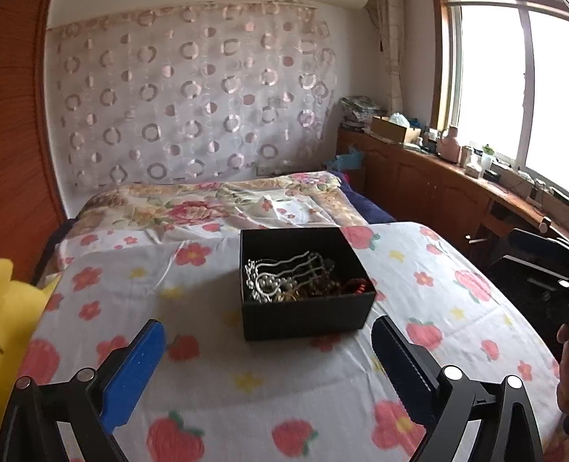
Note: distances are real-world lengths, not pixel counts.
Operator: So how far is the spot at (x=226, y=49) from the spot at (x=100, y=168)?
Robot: Approx. 1.35 m.
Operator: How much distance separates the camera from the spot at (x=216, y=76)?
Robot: Approx. 1.63 m.
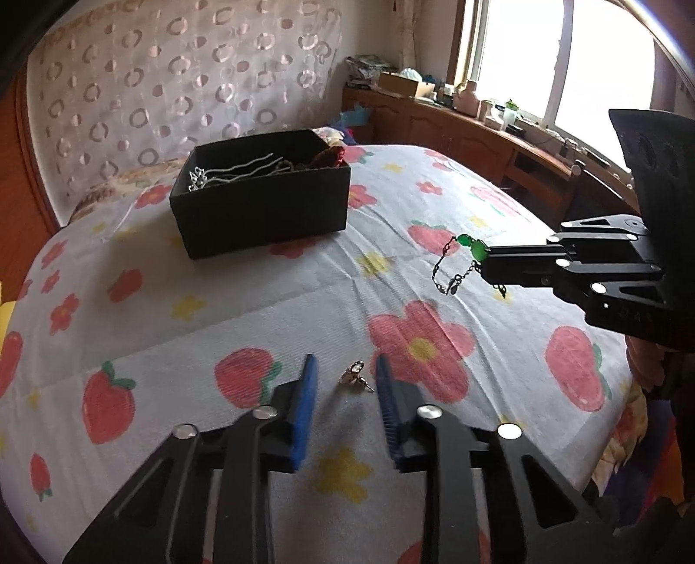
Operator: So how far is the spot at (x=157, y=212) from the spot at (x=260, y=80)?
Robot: Approx. 1.89 m.
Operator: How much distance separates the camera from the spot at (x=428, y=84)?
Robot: Approx. 1.29 m.
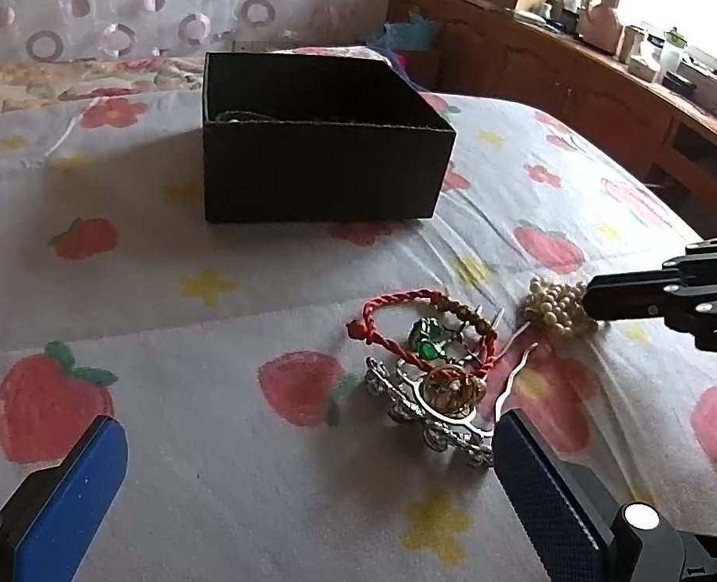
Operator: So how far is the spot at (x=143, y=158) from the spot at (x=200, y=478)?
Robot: Approx. 0.22 m.
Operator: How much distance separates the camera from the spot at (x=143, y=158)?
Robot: Approx. 0.28 m.
